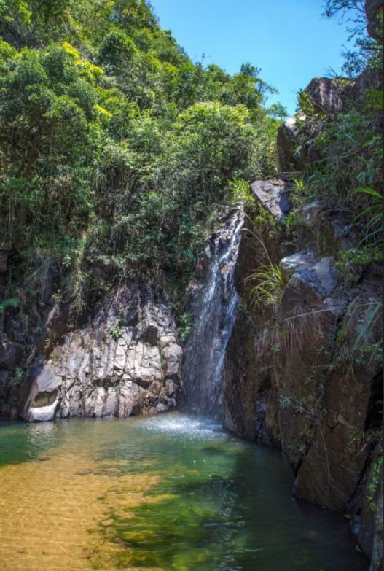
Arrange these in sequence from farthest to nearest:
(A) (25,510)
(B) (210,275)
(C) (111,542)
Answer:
(B) (210,275) → (A) (25,510) → (C) (111,542)

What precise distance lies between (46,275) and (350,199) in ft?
30.9

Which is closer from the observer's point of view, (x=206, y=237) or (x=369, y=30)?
(x=369, y=30)

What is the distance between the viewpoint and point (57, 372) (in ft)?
37.9

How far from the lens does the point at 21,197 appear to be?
12.8m

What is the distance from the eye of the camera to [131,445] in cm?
808

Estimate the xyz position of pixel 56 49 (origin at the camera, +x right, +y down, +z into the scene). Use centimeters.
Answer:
(-354, -615, 1202)

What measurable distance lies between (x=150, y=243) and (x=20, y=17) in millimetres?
11979

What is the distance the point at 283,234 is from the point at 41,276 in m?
7.57

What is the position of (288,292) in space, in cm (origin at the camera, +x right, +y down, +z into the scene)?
(117, 9, 555)

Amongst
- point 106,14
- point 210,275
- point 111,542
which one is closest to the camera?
point 111,542

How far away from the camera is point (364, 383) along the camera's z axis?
14.5ft

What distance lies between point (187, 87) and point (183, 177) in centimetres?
742

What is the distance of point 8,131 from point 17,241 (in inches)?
120

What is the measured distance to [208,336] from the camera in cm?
1113

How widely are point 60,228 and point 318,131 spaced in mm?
8879

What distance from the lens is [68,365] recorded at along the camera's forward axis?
11.8 m

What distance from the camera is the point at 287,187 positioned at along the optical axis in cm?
810

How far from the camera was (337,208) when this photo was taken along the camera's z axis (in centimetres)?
585

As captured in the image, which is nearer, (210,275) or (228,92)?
(210,275)

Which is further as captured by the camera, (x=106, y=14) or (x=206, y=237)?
(x=106, y=14)

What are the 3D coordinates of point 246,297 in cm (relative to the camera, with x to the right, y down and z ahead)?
(97, 21, 819)

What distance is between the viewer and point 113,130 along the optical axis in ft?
50.4
